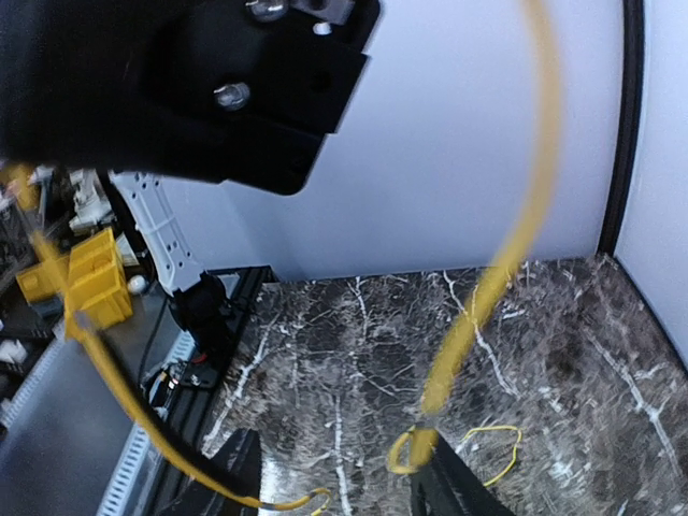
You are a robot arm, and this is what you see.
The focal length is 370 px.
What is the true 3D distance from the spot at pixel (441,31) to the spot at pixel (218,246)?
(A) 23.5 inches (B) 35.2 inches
A
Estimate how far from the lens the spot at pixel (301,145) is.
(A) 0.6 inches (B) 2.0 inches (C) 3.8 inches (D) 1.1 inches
C
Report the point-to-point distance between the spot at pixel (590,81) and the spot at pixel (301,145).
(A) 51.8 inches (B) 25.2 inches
B
